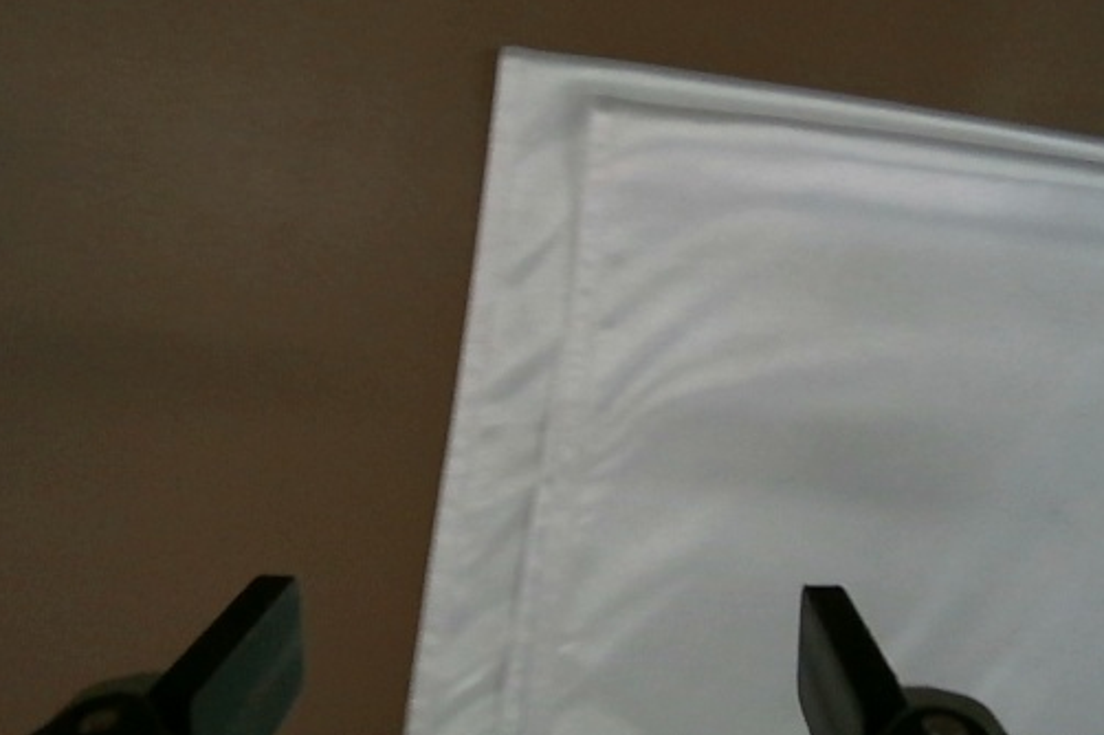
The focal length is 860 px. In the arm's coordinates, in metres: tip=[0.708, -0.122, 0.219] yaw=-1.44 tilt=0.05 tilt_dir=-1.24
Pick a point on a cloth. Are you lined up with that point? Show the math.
Cloth: at (907, 428)
Going straight down, the gripper lands at: (557, 403)
Offset right in the picture ≈ 0.160 m
Offset up in the picture ≈ -0.016 m
Picture right, in the arm's axes = (cos(yaw), sin(yaw)) = (cos(-1.44), sin(-1.44)) = (0.130, -0.991)
Picture up, in the arm's axes = (-sin(yaw), cos(yaw)) = (0.991, 0.130)
Move = offset right × picture right + offset up × picture up = 0.160 × (0.130, -0.991) + (-0.016) × (0.991, 0.130) = (0.005, -0.161) m
Target = tip + move = (0.708, -0.122) + (0.005, -0.161) = (0.713, -0.283) m
Length of the move = √(0.005² + (-0.161)²) = 0.161 m
Lined up (within 0.02 m)? 0.161 ≥ 0.02, so no
